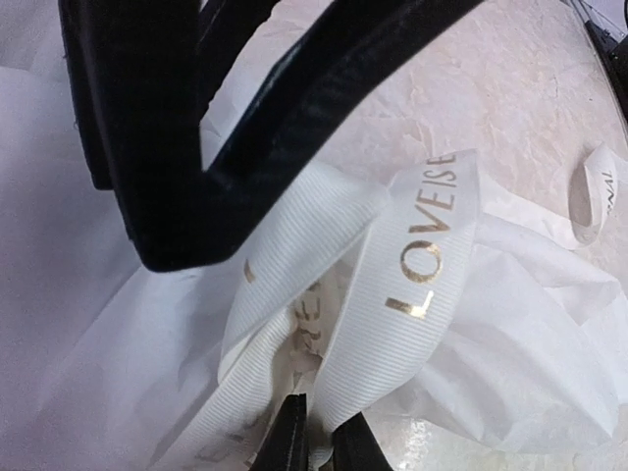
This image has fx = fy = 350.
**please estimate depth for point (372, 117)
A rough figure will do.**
Approximately 173 mm.

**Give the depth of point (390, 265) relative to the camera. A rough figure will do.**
Approximately 70 mm.

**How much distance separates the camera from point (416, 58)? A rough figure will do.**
Approximately 198 mm.

